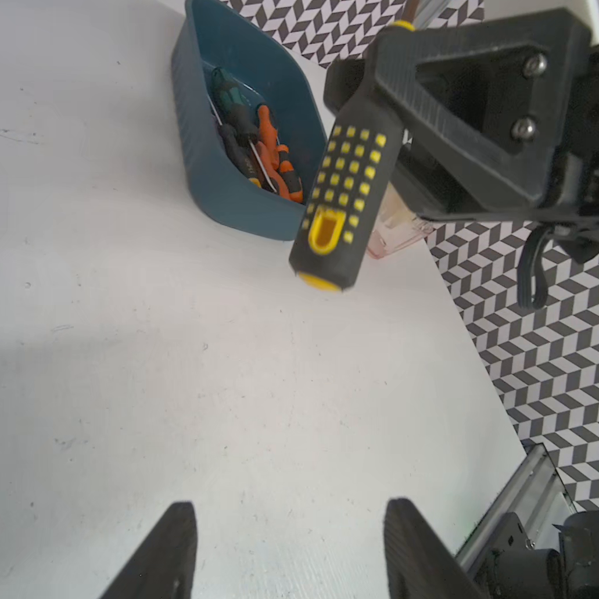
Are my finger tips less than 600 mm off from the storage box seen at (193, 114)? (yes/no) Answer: Yes
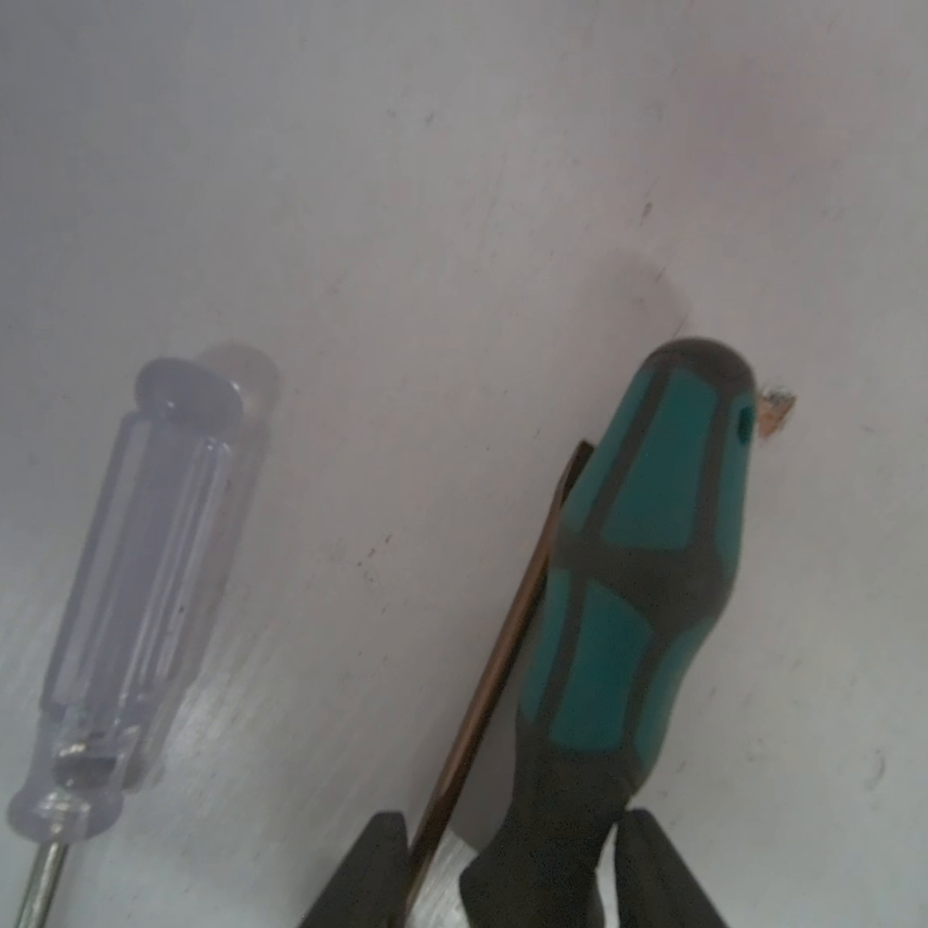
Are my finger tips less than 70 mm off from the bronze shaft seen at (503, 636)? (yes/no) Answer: Yes
